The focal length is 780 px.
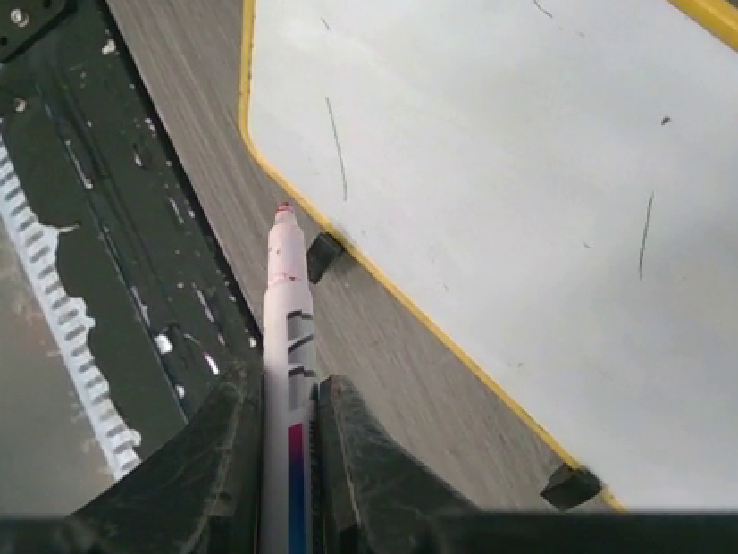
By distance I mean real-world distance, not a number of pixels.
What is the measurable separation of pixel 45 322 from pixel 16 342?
28 millimetres

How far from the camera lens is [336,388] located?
0.13 metres

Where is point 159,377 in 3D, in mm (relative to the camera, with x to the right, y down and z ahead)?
(-123, 59, 445)

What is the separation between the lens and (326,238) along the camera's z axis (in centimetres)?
38.2

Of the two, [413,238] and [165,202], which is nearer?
[413,238]

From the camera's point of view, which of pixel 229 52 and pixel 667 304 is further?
pixel 229 52

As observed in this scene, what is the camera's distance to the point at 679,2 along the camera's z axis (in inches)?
7.24

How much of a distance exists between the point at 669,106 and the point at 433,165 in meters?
0.10

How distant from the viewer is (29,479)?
482mm

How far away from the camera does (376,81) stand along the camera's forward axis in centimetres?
28.9

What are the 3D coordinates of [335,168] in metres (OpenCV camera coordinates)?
(-0.016, -0.048, 0.347)

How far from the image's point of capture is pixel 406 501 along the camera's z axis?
8.4cm

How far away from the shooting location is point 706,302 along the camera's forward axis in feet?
0.81

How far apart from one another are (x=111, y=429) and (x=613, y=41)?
369 millimetres

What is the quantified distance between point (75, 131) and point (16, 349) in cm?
14.6

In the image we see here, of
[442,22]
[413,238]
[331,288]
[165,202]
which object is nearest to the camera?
[442,22]

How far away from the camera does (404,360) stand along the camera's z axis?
0.40 meters

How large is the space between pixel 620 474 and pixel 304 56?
21.8 centimetres

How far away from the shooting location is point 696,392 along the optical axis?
270 mm

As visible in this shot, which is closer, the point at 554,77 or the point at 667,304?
the point at 554,77

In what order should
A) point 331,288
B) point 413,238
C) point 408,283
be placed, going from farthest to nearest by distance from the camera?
point 331,288
point 408,283
point 413,238

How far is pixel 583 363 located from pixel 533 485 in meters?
0.10

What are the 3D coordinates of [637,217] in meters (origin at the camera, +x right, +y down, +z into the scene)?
(0.080, -0.018, 0.238)
